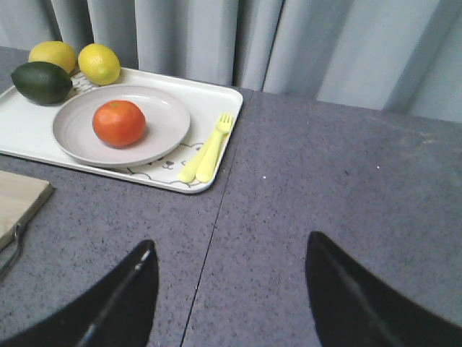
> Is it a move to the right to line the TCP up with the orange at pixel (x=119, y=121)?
No
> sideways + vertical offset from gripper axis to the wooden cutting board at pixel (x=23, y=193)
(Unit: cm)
Left 25.3 cm, then down 11.3 cm
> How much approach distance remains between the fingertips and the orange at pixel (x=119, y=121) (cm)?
Approximately 37.7 cm
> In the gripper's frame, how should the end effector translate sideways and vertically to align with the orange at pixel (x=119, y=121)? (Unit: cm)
Left 15.5 cm, then down 4.3 cm
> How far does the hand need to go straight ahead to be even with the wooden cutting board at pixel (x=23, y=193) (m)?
Approximately 0.294 m
